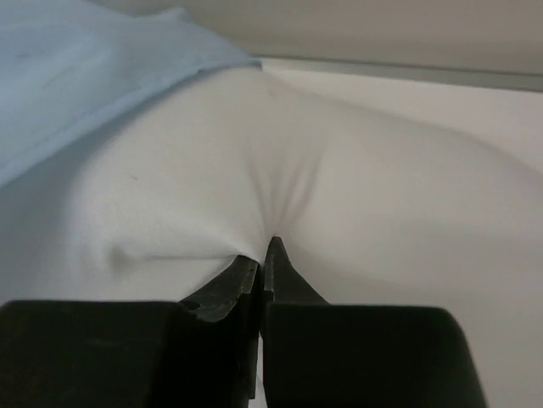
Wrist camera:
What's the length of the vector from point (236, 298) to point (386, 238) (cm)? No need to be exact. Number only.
27
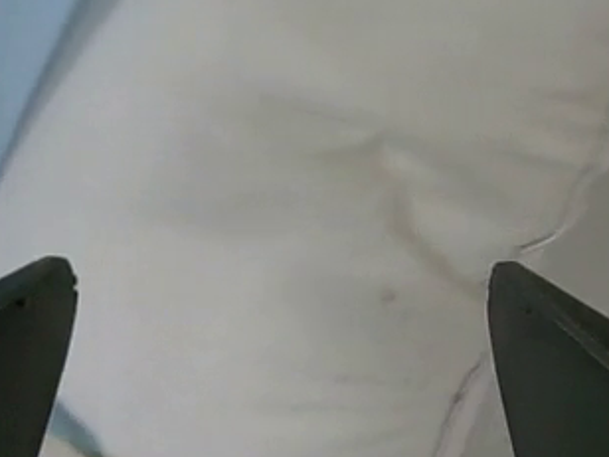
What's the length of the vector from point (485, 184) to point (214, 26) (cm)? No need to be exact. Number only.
8
